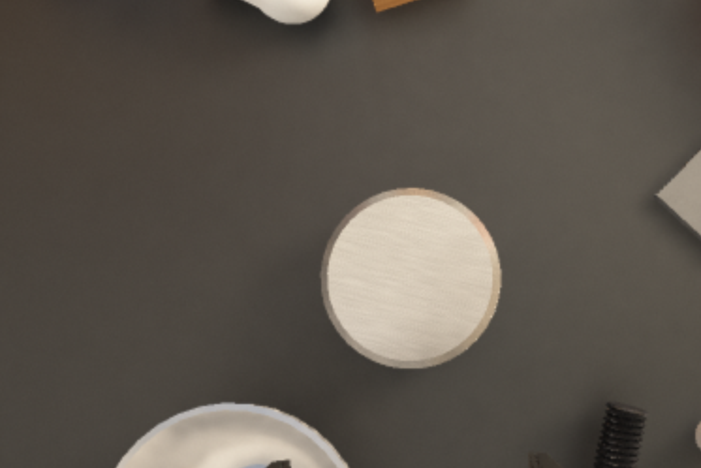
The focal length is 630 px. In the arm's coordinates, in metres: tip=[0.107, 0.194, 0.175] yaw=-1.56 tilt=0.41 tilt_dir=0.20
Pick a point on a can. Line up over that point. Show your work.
Can: at (410, 279)
Spot straight below the gripper: (431, 384)
Gap right in the picture ~ -0.006 m
Gap up in the picture ~ 0.054 m
Picture right, in the arm's axes = (cos(yaw), sin(yaw)) = (cos(-1.56), sin(-1.56)) = (0.011, -1.000)
Picture up, in the arm's axes = (-sin(yaw), cos(yaw)) = (1.000, 0.011)
Move = gap right * picture right + gap up * picture up = -0.006 * (0.011, -1.000) + 0.054 * (1.000, 0.011) = (0.054, 0.007) m
Goal = tip + move = (0.107, 0.194) + (0.054, 0.007) = (0.161, 0.201) m
Distance to move = sqrt(0.054**2 + 0.007**2) = 0.054 m
Lined up to begin with (within 0.02 m)? 0.054 >= 0.02, so no
